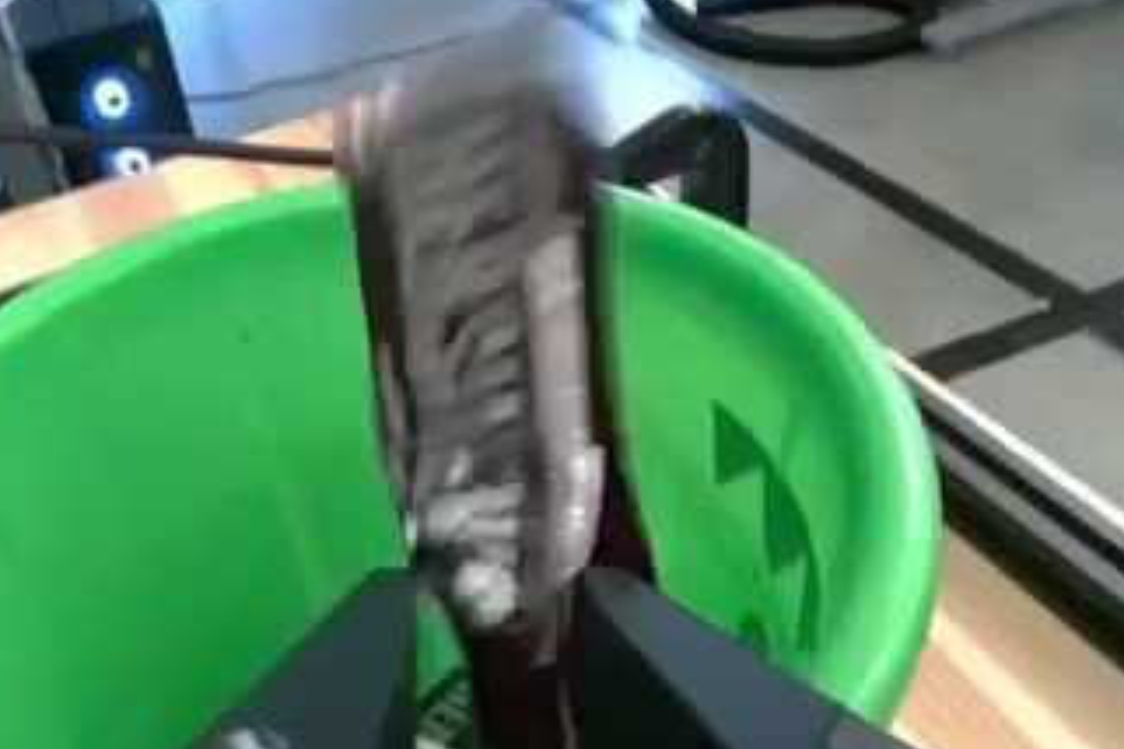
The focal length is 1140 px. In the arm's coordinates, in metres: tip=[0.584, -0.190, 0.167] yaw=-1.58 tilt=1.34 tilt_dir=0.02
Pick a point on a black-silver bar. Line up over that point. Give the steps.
Black-silver bar: pixel (484, 407)
Where the gripper would land: (522, 628)
Offset right in the image ≈ -0.001 m
Offset up in the image ≈ 0.008 m
Image right, in the arm's axes = (cos(yaw), sin(yaw)) = (cos(-1.58), sin(-1.58)) = (-0.009, -1.000)
Image up, in the arm's axes = (-sin(yaw), cos(yaw)) = (1.000, -0.009)
Move = offset right * image right + offset up * image up = -0.001 * (-0.009, -1.000) + 0.008 * (1.000, -0.009) = (0.008, 0.001) m
Goal = tip + move = (0.584, -0.190) + (0.008, 0.001) = (0.592, -0.189) m
Length of the move = sqrt(0.008^2 + 0.001^2) = 0.008 m
Lined up before moving (within 0.02 m)? 0.008 < 0.02, so yes
